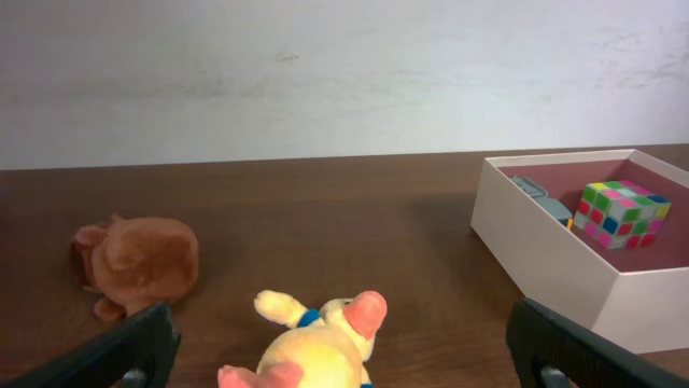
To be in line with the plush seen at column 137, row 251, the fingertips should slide 6.8 inches left.
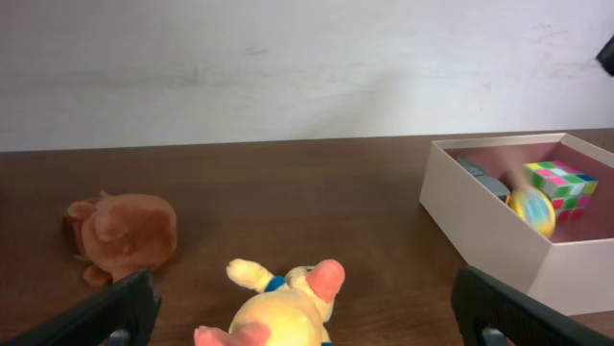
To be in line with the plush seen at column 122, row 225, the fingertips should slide 6.8 inches left.
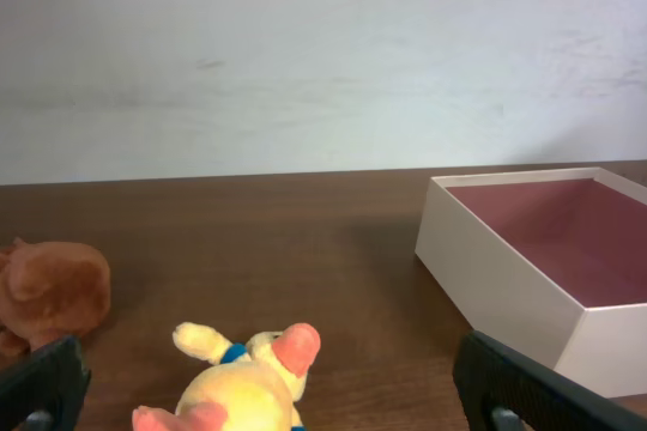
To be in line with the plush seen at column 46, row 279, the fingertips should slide 6.7 inches left.
